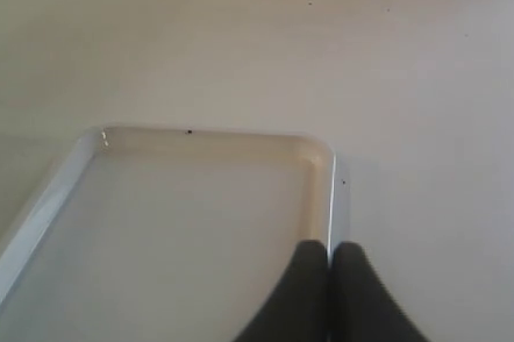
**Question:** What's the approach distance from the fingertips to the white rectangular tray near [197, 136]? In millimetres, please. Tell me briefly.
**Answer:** Close to 288 mm.

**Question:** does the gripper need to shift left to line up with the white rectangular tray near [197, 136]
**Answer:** Yes.

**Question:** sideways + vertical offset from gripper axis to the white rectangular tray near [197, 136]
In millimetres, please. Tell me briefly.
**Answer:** You'd move 88 mm left and 62 mm down.

